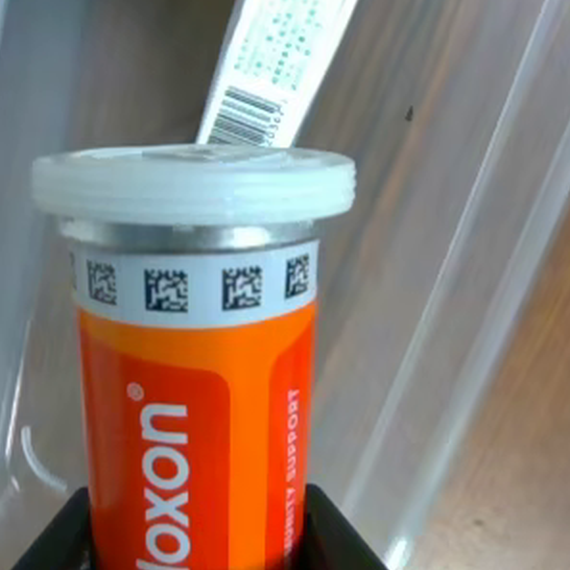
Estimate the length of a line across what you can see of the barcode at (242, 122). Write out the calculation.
Physical size ≈ 1.5 cm
Edge pixels: (219, 114), (273, 133)
Apparent size = √((273 - 219)² + (133 - 114)²) = 57 px
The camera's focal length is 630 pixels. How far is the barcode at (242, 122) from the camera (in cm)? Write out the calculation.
Distance = focal length × physical size / apparent size = 630 × 1.5 / 57 = 16.6 cm
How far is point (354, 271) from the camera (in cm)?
23.2
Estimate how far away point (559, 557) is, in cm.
25.9
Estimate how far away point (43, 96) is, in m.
0.22
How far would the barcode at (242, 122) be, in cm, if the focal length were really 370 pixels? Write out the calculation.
Distance = focal length × physical size / apparent size = 370 × 1.5 / 57 = 9.7 cm
